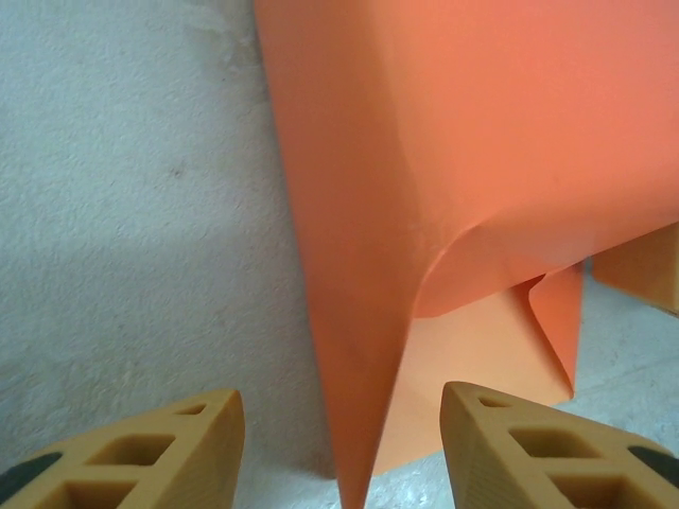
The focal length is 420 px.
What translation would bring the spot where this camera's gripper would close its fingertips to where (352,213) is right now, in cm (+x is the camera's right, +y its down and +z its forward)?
(0.3, -4.3, 0.3)

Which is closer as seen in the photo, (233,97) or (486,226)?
(486,226)

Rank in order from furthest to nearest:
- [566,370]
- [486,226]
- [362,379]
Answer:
[566,370] → [362,379] → [486,226]

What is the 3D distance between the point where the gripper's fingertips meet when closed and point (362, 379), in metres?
0.01

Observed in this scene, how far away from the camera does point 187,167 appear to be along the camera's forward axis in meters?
0.13

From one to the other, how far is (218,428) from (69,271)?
6.6 cm

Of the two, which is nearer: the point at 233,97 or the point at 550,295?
the point at 233,97

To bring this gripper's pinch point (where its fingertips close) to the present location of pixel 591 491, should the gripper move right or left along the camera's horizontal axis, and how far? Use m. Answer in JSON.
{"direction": "right", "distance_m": 0.037}

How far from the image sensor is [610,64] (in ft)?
0.34

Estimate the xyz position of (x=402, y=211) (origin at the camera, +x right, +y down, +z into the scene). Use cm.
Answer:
(1.3, -0.8, 8.0)

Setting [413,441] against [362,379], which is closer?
[362,379]

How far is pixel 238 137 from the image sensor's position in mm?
140

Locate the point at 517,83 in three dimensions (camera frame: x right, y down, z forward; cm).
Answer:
(4.0, -3.7, 9.0)

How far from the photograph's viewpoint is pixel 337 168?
0.10m

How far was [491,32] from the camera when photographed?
0.09 meters

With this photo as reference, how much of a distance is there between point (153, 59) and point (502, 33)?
10.7 cm

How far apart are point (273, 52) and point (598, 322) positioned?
0.600 ft

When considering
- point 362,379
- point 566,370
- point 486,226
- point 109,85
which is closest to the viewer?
point 486,226

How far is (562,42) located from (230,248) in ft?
0.35

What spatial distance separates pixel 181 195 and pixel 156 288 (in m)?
0.03

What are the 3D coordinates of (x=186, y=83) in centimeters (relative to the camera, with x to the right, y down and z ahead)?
(-5.0, -5.6, 13.7)

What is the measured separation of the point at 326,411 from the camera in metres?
0.13

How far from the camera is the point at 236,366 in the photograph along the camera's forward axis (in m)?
0.12

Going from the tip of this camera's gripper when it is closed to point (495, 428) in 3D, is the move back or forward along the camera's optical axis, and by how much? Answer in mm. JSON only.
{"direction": "back", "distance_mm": 24}

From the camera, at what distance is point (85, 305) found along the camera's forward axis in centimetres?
11.1

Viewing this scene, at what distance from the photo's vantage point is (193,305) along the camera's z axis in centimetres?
12.3

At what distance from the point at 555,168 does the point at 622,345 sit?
154 mm
